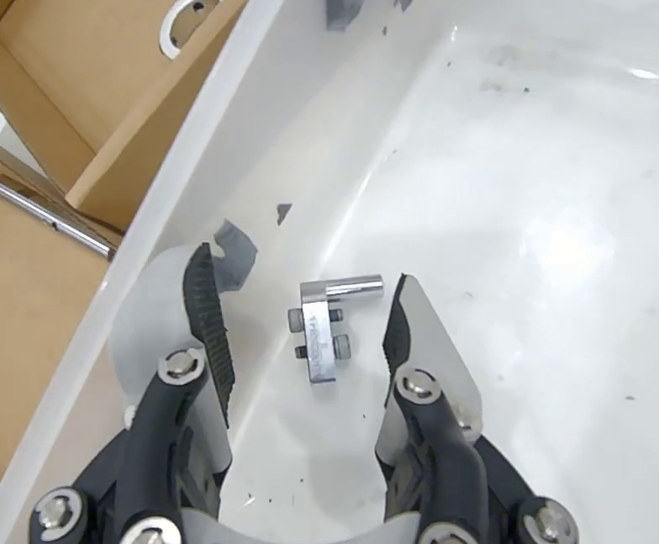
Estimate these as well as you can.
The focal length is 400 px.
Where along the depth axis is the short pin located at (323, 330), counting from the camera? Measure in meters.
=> 0.159 meters
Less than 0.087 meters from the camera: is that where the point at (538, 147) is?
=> no
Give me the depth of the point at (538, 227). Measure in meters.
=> 0.163 meters
